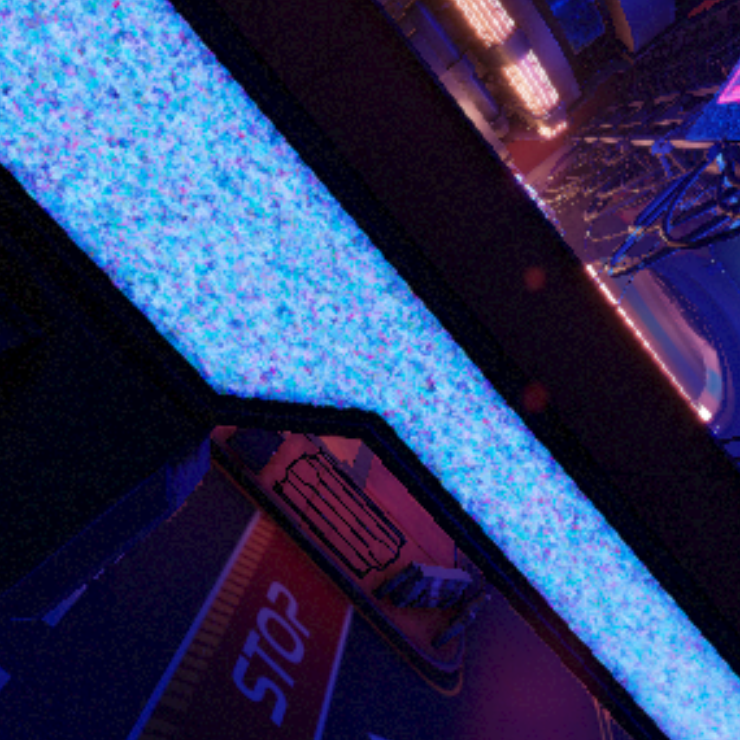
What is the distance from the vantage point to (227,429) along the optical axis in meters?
17.1

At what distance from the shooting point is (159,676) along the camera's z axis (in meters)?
11.7

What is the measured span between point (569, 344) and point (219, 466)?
15.0 metres

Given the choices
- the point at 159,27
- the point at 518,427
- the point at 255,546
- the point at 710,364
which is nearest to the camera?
the point at 159,27

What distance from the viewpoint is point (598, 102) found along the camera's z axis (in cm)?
3956

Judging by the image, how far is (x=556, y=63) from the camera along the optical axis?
18525mm

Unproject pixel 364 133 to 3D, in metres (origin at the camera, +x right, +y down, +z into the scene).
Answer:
(0.00, -0.49, 1.75)

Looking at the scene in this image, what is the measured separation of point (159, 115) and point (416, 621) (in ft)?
56.8

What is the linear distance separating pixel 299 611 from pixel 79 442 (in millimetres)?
13835

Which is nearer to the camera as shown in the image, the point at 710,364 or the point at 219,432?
the point at 219,432

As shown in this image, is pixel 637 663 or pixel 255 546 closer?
pixel 637 663

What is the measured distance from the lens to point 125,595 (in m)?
12.2

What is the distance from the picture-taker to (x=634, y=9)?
18.1 m

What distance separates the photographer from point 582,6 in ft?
60.5

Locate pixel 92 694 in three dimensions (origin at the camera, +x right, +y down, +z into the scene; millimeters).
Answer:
(-3058, 3731, 10686)

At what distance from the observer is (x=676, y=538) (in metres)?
1.91

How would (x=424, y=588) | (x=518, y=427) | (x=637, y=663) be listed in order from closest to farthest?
(x=518, y=427), (x=637, y=663), (x=424, y=588)

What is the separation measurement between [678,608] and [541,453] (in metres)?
0.55

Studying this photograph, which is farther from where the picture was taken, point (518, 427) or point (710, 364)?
point (710, 364)

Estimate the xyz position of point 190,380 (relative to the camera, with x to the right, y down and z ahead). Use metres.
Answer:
(-0.37, 0.02, 1.97)

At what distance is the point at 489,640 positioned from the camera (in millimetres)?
21094

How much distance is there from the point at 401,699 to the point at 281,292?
50.4 ft

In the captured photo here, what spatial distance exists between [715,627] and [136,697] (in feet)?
34.1
